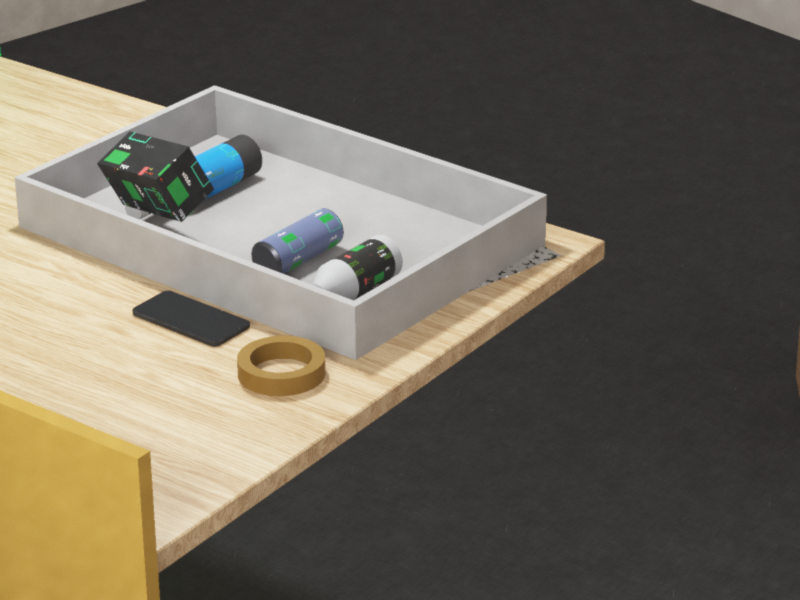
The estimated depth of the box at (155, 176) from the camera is 317 cm.
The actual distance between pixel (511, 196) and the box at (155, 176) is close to 48 cm.
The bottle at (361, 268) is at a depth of 311 cm.
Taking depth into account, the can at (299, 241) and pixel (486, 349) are 179 cm apart.
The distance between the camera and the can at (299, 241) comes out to 319 cm.
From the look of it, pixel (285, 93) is 610 cm from the camera.
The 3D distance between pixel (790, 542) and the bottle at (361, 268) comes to 149 cm.
